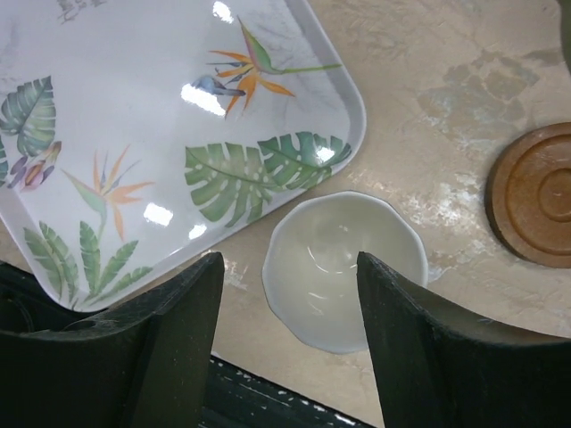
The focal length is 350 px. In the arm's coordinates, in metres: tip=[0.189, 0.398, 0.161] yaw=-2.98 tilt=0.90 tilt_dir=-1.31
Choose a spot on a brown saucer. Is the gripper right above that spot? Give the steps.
Brown saucer: pixel (528, 187)
Going straight down, the gripper lands at: (311, 243)
Error right in the picture ~ 0.164 m
Error up in the picture ~ 0.044 m
Picture right, in the arm's axes = (cos(yaw), sin(yaw)) = (cos(-2.98), sin(-2.98)) = (-0.987, -0.161)
Picture up, in the arm's axes = (-sin(yaw), cos(yaw)) = (0.161, -0.987)
Move = error right * picture right + error up * picture up = 0.164 * (-0.987, -0.161) + 0.044 * (0.161, -0.987) = (-0.155, -0.070) m
New position = tip + move = (0.189, 0.398) + (-0.155, -0.070) = (0.034, 0.328) m
Length of the move = sqrt((-0.155)**2 + (-0.070)**2) = 0.170 m
Lined up (within 0.02 m)? 0.170 >= 0.02, so no
